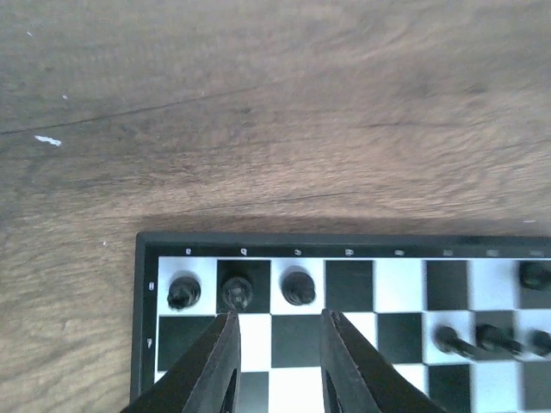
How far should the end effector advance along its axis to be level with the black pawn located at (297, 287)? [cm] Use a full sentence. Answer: The approach depth from the fingertips to the black pawn located at (297, 287) is about 8.0 cm.
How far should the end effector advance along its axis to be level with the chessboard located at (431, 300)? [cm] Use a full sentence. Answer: The approach depth from the fingertips to the chessboard located at (431, 300) is about 9.3 cm.
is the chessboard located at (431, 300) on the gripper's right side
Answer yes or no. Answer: yes
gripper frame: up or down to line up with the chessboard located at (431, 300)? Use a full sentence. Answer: In the tool frame, the vertical direction toward the chessboard located at (431, 300) is down.
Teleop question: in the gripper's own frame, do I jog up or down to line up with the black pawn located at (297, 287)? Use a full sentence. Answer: In gripper coordinates, pointing straight at the black pawn located at (297, 287) requires the gripper to move down.
